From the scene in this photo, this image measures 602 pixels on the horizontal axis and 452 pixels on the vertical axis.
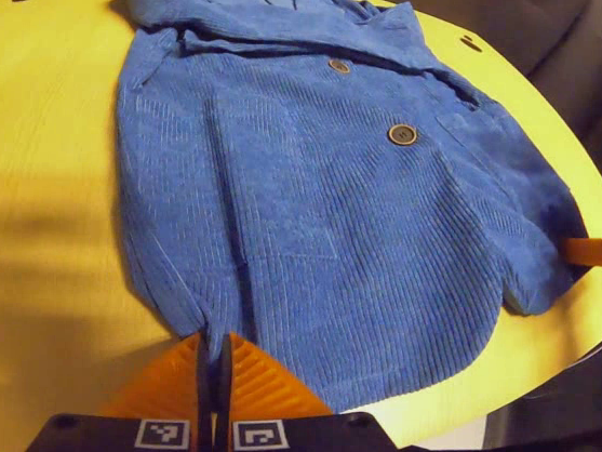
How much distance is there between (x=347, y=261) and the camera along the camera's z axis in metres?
0.174

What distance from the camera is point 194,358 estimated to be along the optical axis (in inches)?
4.22

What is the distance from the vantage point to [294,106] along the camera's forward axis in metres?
0.237

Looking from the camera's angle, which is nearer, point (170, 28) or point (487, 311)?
point (487, 311)

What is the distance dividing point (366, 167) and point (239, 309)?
0.128 meters

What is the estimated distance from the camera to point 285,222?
172mm

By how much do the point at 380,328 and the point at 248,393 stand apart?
85mm

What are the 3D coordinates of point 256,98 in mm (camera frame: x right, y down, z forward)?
(-27, -102, 228)

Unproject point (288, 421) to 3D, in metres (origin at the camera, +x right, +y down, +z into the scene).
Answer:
(0.000, 0.055, 0.074)

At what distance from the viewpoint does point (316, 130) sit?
0.755 ft

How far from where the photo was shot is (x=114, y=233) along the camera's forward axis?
0.504 feet

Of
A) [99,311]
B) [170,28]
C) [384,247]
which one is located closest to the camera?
[99,311]

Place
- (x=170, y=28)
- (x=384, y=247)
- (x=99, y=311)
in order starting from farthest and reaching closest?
(x=170, y=28) → (x=384, y=247) → (x=99, y=311)

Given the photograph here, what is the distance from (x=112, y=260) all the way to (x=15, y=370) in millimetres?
80

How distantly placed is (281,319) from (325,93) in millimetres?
190

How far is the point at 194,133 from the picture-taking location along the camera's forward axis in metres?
0.196

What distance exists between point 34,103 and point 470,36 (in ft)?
2.435

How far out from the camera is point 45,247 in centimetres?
13.9

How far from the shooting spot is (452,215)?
0.650ft

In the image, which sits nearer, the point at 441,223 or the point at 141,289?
the point at 141,289

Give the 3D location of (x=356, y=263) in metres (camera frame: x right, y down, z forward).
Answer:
(0.029, 0.021, 0.174)

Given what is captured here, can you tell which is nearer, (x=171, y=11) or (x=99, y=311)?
(x=99, y=311)

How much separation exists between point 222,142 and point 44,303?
138 mm
